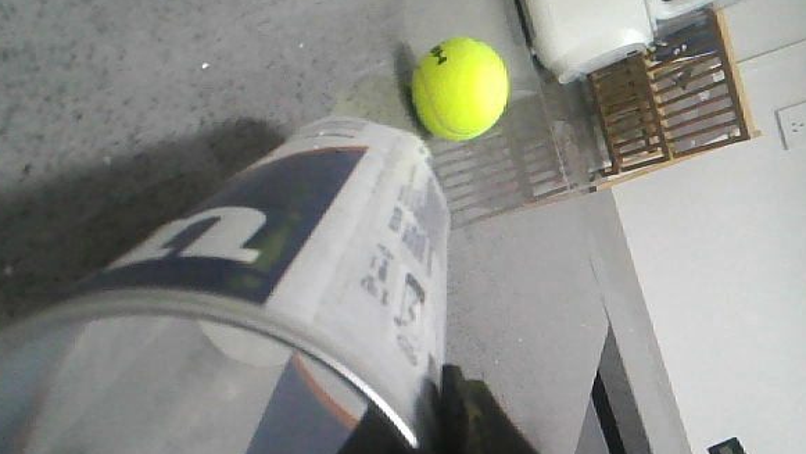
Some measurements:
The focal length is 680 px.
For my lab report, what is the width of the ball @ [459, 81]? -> 6.5 centimeters
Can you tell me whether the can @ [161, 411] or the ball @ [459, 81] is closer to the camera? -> the can
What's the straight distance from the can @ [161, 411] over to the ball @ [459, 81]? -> 32.9 centimeters
